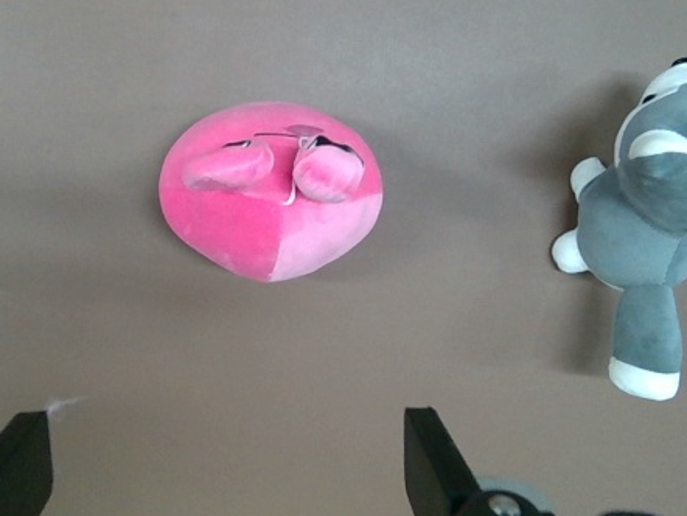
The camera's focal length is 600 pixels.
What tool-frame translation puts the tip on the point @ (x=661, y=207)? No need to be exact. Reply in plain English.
31 cm to the right, 2 cm up and 29 cm forward in the hand's frame.
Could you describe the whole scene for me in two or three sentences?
Two soft toys rest on a plain grayish-brown surface: a round pink one left of center and a gray-blue one with white paws, partly cut off at the right edge. Dark gripper parts poke into view along the bottom of the photo.
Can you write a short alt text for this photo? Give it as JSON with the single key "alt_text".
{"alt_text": "A round pink plush toy and a gray-blue and white stuffed toy on a plain surface, with dark gripper fingers at the bottom edge."}
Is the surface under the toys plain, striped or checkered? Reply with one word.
Plain
